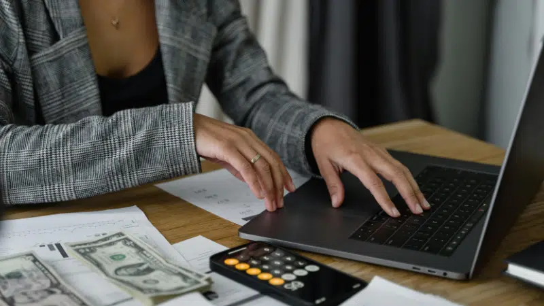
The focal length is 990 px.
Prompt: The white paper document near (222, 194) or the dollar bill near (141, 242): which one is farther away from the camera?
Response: white paper document

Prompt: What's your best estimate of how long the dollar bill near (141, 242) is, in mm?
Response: 144

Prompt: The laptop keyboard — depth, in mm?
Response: 1060

